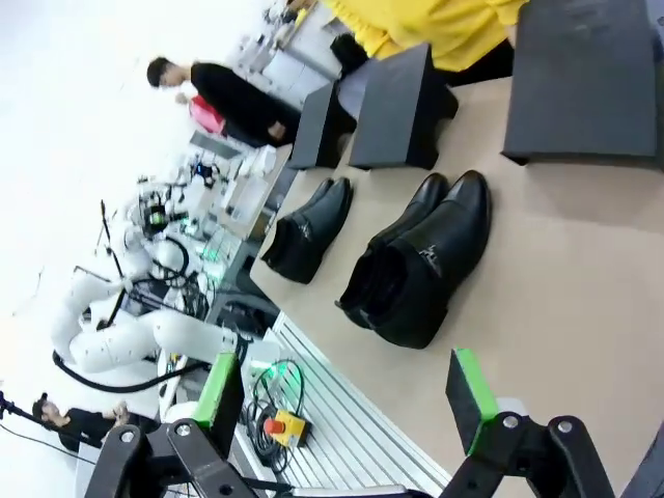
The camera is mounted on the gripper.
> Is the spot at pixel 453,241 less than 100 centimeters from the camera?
yes
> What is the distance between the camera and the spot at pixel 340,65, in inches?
~158.7 inches
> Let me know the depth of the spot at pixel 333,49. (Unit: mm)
~3767 millimeters
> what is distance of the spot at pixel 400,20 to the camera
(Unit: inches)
~28.1 inches
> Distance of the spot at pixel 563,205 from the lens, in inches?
~15.7 inches
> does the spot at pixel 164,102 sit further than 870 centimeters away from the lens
no
